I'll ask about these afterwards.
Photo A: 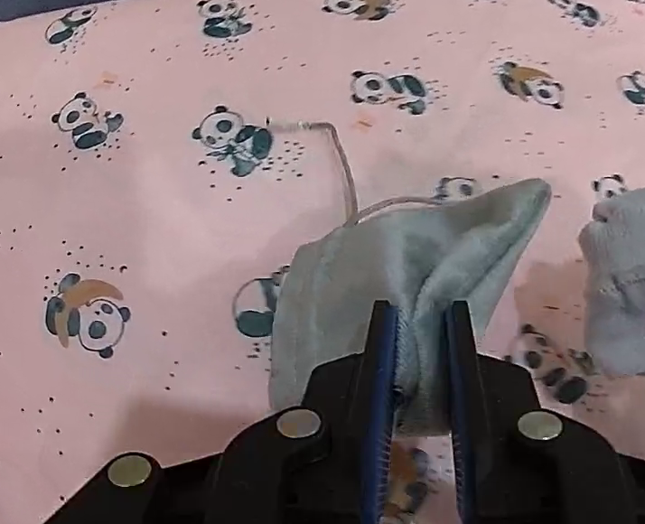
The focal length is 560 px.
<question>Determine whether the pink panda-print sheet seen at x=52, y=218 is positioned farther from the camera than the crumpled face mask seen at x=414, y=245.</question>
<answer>Yes</answer>
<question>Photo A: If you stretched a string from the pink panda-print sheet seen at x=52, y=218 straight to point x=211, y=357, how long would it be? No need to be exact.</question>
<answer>87 millimetres</answer>
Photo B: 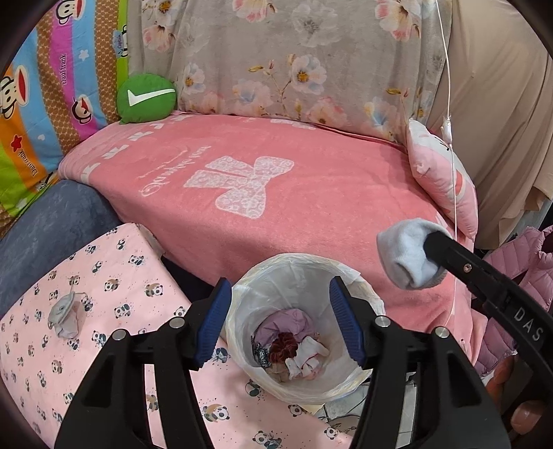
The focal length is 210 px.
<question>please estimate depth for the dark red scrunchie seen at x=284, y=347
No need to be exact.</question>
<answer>415 millimetres</answer>
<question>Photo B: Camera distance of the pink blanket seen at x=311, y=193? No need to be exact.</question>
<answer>491 millimetres</answer>
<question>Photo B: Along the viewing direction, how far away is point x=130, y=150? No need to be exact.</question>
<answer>593 millimetres</answer>
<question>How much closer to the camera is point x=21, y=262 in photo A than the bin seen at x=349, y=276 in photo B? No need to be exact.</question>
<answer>153 millimetres</answer>
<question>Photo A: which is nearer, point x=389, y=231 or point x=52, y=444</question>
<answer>Point x=389, y=231</answer>
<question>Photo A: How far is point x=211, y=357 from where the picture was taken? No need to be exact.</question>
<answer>187 millimetres</answer>
